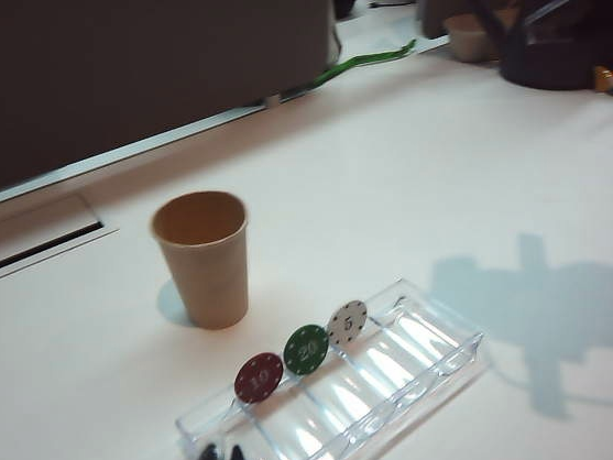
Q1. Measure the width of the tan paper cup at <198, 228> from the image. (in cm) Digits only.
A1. 5.8

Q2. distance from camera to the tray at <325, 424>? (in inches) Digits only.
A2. 12.9

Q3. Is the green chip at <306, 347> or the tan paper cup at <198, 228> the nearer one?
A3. green chip

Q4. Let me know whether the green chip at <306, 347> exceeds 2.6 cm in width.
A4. yep

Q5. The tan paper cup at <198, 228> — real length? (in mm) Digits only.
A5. 107

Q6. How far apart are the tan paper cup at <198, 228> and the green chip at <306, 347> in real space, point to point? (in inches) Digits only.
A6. 5.4

